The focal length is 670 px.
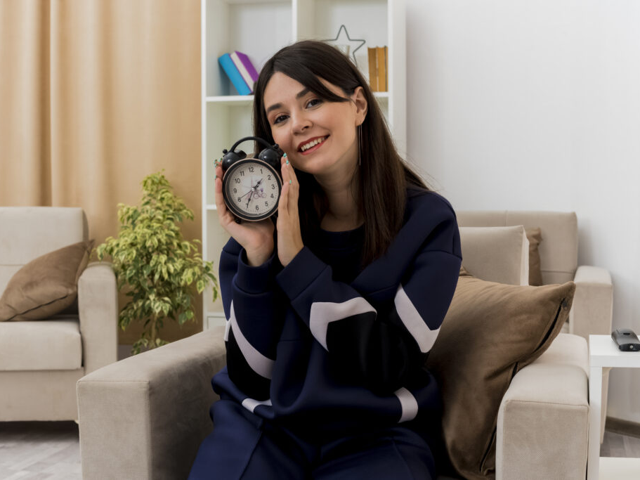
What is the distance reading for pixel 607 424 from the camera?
286 cm

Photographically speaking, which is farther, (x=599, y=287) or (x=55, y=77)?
(x=55, y=77)

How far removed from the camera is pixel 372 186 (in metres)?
1.31

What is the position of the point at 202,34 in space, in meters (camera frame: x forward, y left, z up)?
(3.23, 0.57, 0.99)

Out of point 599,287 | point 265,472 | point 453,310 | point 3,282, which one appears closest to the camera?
point 265,472

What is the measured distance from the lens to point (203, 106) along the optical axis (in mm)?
3259

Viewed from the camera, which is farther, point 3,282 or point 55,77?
point 55,77

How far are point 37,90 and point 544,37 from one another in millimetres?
2680

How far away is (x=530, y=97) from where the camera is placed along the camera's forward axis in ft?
10.7

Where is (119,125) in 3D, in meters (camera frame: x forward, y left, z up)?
(3.72, 1.12, 0.64)

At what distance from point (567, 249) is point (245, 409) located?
213 centimetres

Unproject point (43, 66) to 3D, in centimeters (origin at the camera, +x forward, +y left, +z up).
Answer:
(372, 155, 97)

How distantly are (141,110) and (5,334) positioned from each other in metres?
1.57

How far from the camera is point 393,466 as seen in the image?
3.61 feet

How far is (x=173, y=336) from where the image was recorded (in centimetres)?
369

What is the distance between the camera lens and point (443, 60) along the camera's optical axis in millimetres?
3397

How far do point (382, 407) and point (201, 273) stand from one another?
209cm

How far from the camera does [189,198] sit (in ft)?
12.0

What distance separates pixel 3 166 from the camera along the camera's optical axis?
147 inches

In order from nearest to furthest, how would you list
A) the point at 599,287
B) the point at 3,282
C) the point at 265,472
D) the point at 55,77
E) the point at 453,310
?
the point at 265,472
the point at 453,310
the point at 599,287
the point at 3,282
the point at 55,77

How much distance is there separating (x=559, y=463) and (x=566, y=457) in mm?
15

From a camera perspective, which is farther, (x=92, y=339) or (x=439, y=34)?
(x=439, y=34)

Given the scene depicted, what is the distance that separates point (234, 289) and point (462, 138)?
2.40 meters
